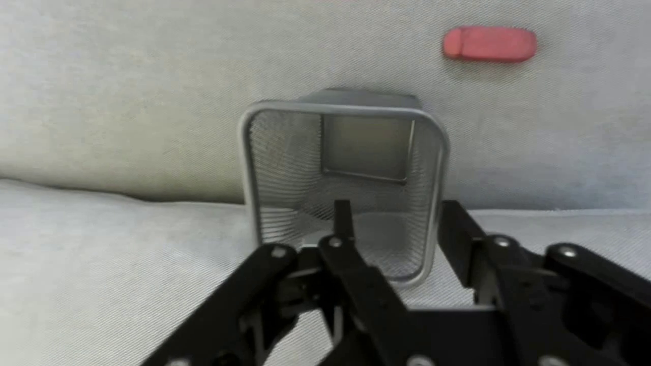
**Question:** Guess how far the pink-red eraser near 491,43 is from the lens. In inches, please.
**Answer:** 10.0 inches

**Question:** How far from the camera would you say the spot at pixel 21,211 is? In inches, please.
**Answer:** 12.0 inches

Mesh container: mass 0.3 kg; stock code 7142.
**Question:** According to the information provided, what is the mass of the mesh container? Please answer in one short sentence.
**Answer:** The mass of the mesh container is 0.3 kg.

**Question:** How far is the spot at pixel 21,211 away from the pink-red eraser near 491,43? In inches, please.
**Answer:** 15.1 inches

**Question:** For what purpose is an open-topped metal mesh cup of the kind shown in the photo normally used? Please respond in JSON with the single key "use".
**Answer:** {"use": "holding pens, pencils and other small items"}

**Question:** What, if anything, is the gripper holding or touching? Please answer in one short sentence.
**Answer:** The gripper appears to have one finger inside the mesh cup and another outside it, straddling its side wall, although firm contact cannot be confirmed.

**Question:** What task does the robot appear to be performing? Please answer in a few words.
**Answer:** Grasping the mesh cup

